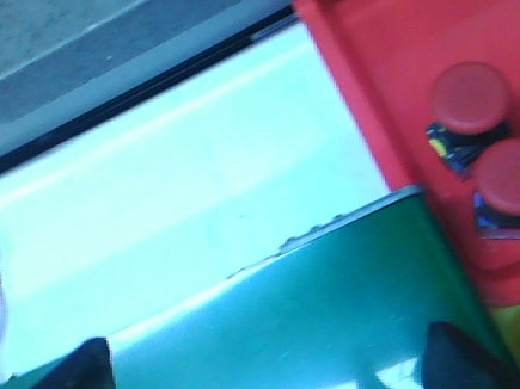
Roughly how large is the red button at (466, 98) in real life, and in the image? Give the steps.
Real span ≈ 3.5 cm
Endpoints: (432, 98), (509, 98)
Span in the image = 509 − 432 = 77 px
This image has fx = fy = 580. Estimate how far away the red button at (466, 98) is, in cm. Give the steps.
Depth = focal length × real span / span in the image = 580 × 3.5 / 77 = 26.4 cm
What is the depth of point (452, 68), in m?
0.289
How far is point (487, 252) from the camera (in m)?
0.335
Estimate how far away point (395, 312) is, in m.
0.275
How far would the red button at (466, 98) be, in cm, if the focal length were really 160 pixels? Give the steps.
Depth = focal length × real span / span in the image = 160 × 3.5 / 77 = 7.3 cm
